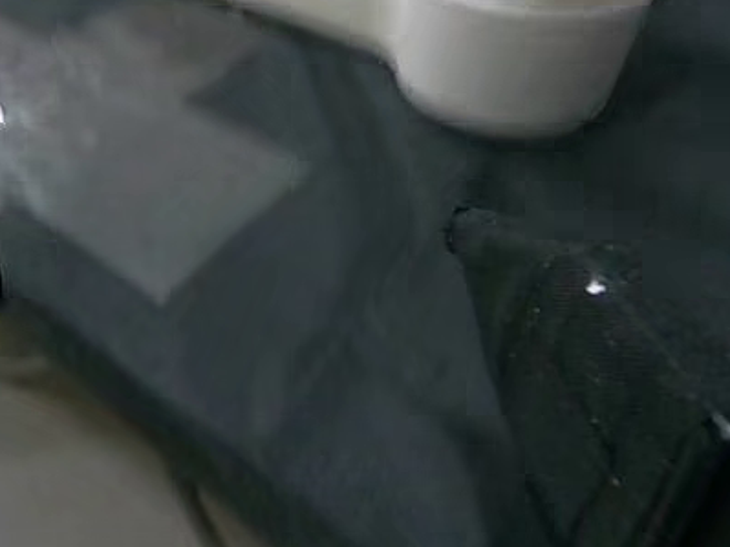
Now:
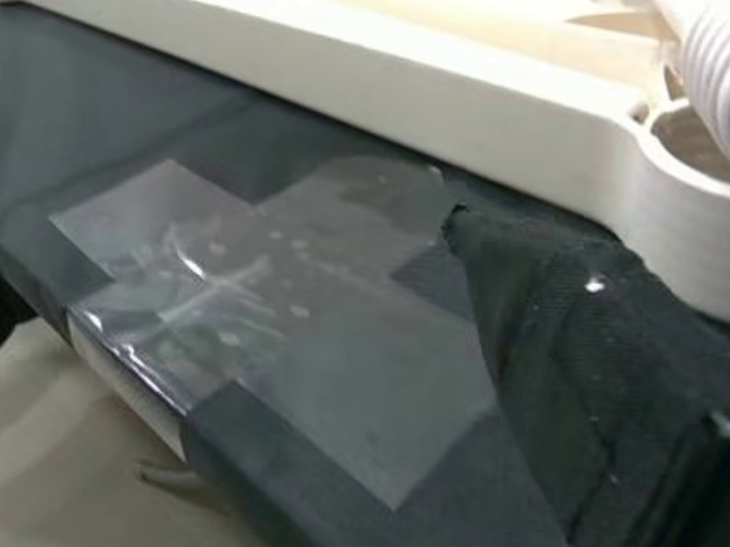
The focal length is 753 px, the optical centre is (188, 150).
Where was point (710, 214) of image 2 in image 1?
[467, 18]
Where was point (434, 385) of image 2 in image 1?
[211, 193]
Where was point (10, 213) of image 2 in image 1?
out of view
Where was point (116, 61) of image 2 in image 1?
out of view
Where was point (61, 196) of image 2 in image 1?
out of view
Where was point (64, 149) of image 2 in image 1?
out of view
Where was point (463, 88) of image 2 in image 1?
out of view
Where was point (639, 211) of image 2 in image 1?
[411, 28]
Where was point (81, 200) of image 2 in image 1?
out of view
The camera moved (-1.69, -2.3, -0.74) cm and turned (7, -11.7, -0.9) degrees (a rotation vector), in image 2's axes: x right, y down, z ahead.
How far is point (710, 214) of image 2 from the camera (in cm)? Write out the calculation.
Same point in image 1: (467, 18)
Lens distortion: small
Without the rotation = (467, 18) rotated by (-7, 11.7, 0.9) degrees = (655, 109)
Parallax in y = 109 - 214 = -105 px
Pixels from centre = 109 - 150 = -41 px
Depth = (focal length * move down - pixels from centre * move ahead) / parallax = (753 * (-2.3) - (-41) * (-0.74)) / (-105) = (-1731.9 - 30.34) / (-105) = -1762.24 / (-105) = 16.8 cm
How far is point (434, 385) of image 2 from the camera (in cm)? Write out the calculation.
Same point in image 1: (211, 193)
Lens distortion: small
Without the rotation = (211, 193) rotated by (-7, 11.7, 0.9) degrees = (368, 291)
Parallax in y = 291 - 385 = -94 px
Pixels from centre = 291 - 150 = 141 px
Depth = (focal length * move down - pixels from centre * move ahead) / parallax = (753 * (-2.3) - 141 * (-0.74)) / (-94) = (-1731.9 - (-104.34)) / (-94) = -1627.56 / (-94) = 17.3 cm
